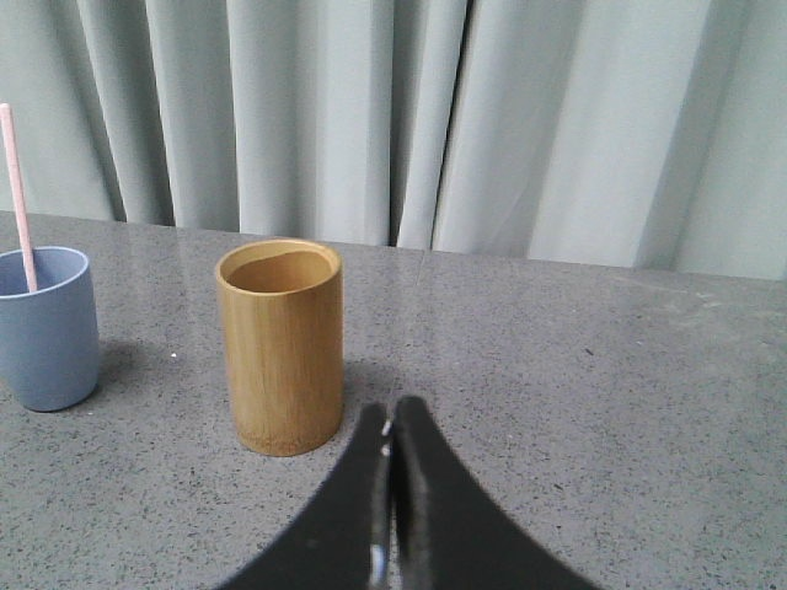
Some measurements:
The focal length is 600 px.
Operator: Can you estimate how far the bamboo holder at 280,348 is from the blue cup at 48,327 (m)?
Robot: Approx. 0.166 meters.
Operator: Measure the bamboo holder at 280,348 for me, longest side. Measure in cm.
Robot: Approx. 14.9 centimeters.
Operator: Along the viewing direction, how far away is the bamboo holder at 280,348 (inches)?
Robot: Approx. 14.6 inches.
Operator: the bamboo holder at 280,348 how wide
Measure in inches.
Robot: Approx. 2.9 inches.
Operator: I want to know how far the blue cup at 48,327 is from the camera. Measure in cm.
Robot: Approx. 40.8 centimeters.
